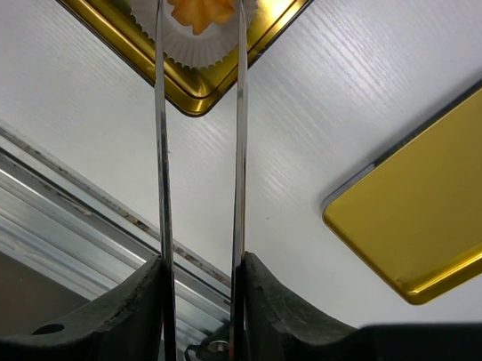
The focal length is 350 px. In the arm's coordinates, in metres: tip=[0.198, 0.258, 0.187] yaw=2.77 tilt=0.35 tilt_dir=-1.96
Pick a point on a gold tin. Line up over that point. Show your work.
Gold tin: at (417, 215)
Where the gripper would land: (209, 140)
Error right in the image ≈ 0.192 m
Error up in the image ≈ -0.074 m
Image right, in the arm's axes = (cos(yaw), sin(yaw)) = (cos(2.77), sin(2.77)) = (-0.932, 0.363)
Image up, in the arm's axes = (-sin(yaw), cos(yaw)) = (-0.363, -0.932)
Move = error right · image right + error up · image up = 0.192 · (-0.932, 0.363) + (-0.074) · (-0.363, -0.932) = (-0.152, 0.139) m
Goal = tip + move = (0.198, 0.258) + (-0.152, 0.139) = (0.046, 0.397) m
Length of the move = √((-0.152)² + 0.139²) = 0.206 m
Lined up already (within 0.02 m)? 0.206 ≥ 0.02, so no
